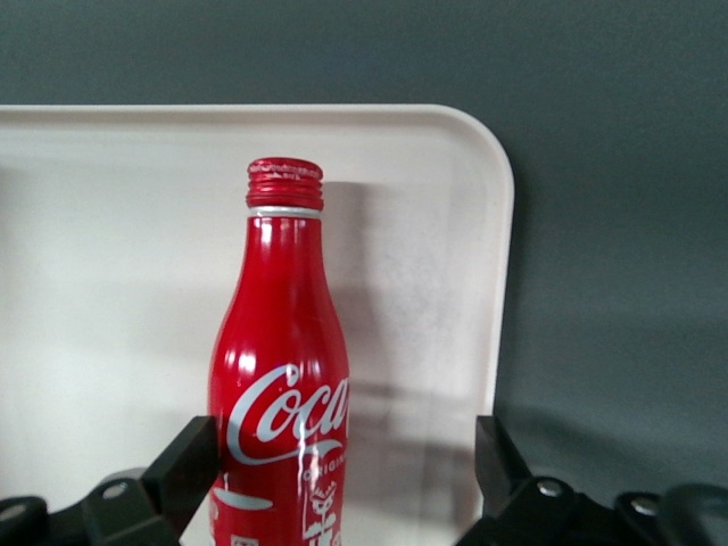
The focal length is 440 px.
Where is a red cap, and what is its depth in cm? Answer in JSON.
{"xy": [281, 181], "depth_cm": 14.8}
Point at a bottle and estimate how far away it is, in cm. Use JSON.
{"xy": [279, 370], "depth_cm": 13.8}
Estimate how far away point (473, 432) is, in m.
0.183
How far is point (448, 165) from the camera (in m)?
0.187
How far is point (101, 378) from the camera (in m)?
0.225
